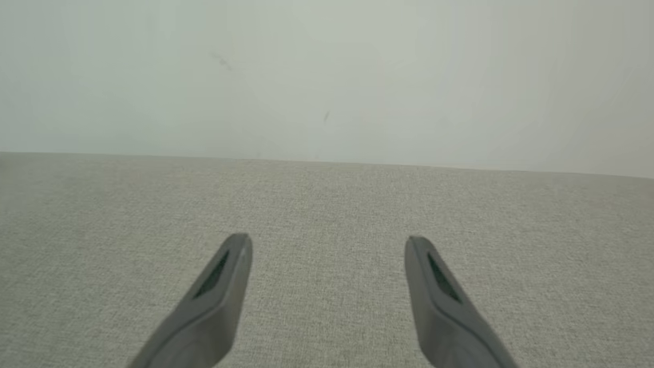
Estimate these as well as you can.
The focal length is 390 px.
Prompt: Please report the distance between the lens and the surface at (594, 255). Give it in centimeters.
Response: 26.8 cm or so.

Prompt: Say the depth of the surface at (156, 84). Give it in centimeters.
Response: Somewhere near 61.5 cm.

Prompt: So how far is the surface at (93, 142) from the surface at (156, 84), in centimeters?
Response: Roughly 17.2 cm.

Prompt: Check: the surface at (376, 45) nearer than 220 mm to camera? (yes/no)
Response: no

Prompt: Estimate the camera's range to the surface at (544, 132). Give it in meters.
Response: Approximately 0.563 m.

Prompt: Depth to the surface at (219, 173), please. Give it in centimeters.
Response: Its depth is about 38.4 cm.

